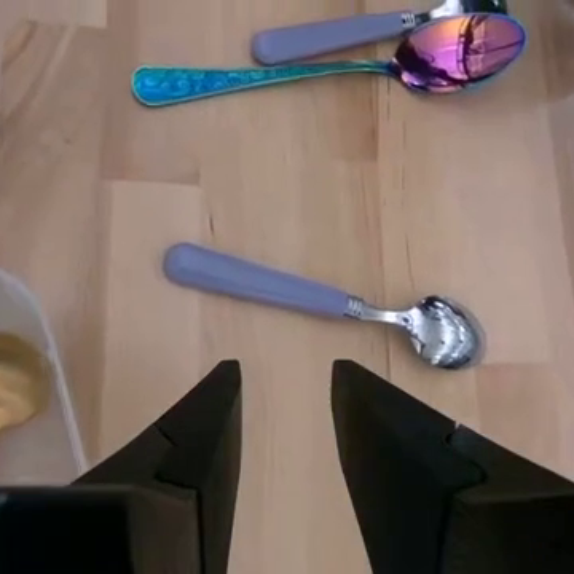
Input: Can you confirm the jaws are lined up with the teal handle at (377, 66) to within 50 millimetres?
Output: No
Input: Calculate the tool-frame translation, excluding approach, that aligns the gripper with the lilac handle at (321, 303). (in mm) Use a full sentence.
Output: To center the lilac handle at (321, 303) on the tool axis, the gripper moves 25 millimetres to the right and 35 millimetres down.
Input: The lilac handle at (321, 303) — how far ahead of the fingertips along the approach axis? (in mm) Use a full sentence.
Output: Ignoring sideways offset, the lilac handle at (321, 303) is ahead of the fingertips along the approach axis by 127 millimetres.
